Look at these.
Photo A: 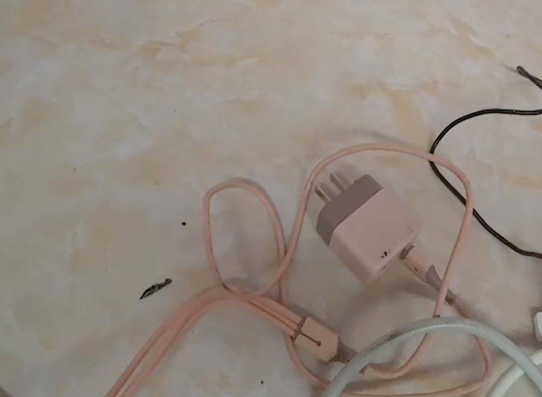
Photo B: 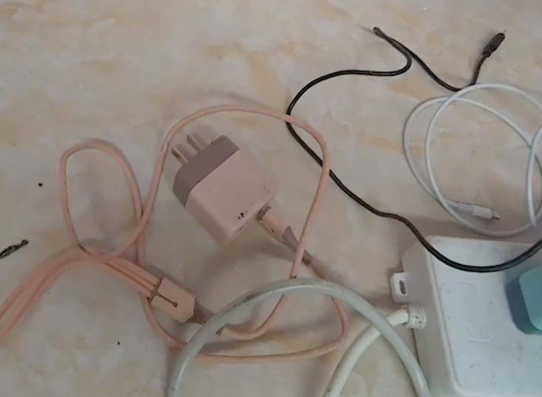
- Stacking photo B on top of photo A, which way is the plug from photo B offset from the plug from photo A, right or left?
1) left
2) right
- 1) left
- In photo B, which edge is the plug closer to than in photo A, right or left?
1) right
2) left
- 2) left
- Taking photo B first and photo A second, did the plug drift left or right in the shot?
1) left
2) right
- 2) right
